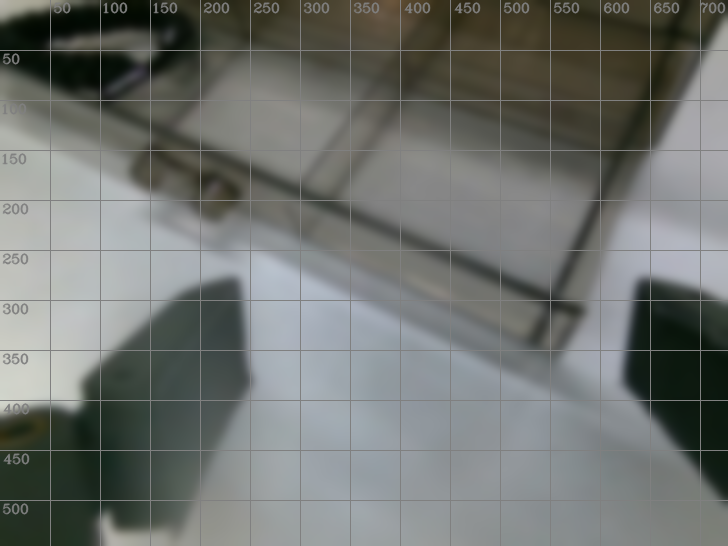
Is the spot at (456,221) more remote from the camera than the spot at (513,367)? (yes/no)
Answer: Yes
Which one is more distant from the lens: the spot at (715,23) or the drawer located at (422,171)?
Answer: The drawer located at (422,171)
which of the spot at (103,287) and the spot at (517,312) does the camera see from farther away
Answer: The spot at (103,287)
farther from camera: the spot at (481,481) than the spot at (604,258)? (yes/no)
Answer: No
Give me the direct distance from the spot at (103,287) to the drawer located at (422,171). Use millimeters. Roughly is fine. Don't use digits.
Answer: One hundred three millimetres
